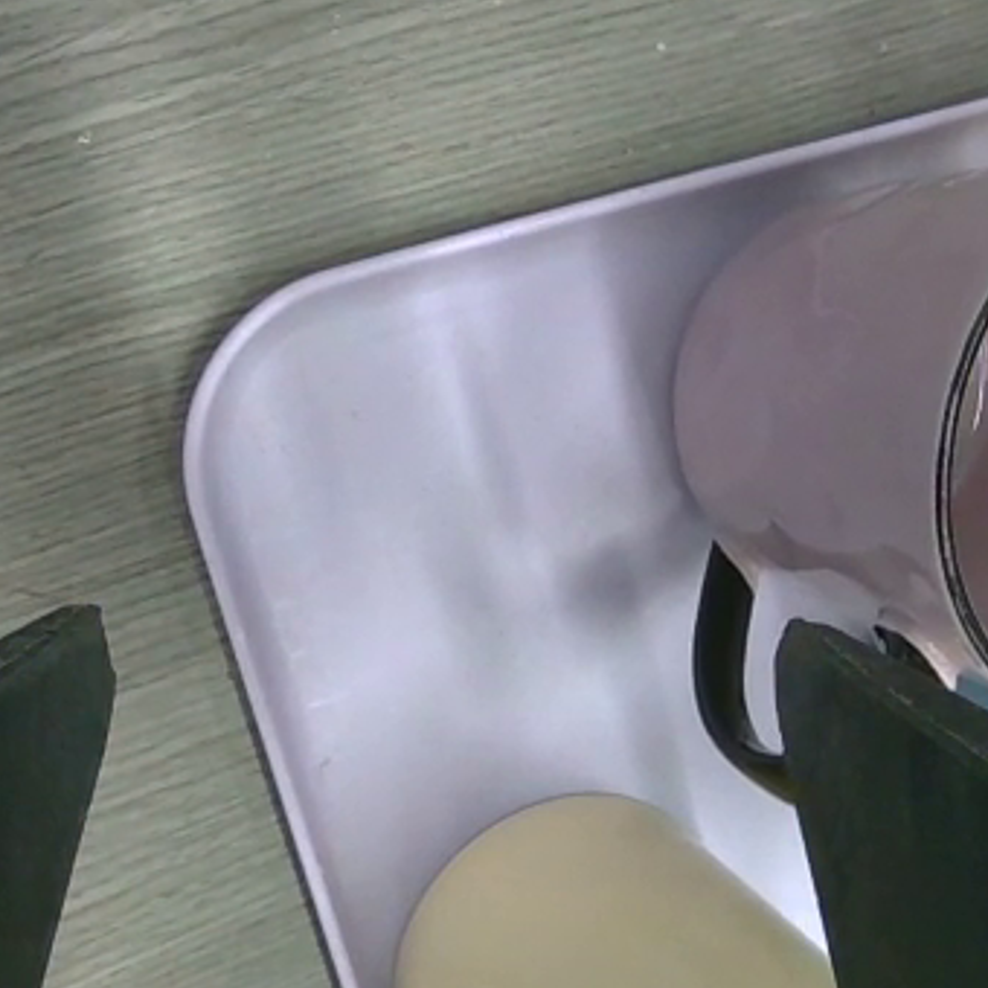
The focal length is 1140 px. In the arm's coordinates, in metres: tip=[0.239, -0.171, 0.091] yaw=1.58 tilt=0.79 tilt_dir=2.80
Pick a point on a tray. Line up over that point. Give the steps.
Tray: pixel (451, 539)
Where the gripper would land: (316, 538)
Error right in the picture ≈ 0.028 m
Error up in the picture ≈ -0.001 m
Picture right, in the arm's axes = (cos(yaw), sin(yaw)) = (cos(1.58), sin(1.58)) = (-0.009, 1.000)
Picture up, in the arm's axes = (-sin(yaw), cos(yaw)) = (-1.000, -0.009)
Move = error right · picture right + error up · picture up = 0.028 · (-0.009, 1.000) + (-0.001) · (-1.000, -0.009) = (0.001, 0.028) m
Target = tip + move = (0.239, -0.171) + (0.001, 0.028) = (0.240, -0.143) m
Length of the move = √(0.001² + 0.028²) = 0.028 m
Lined up already (within 0.02 m)? 0.028 ≥ 0.02, so no
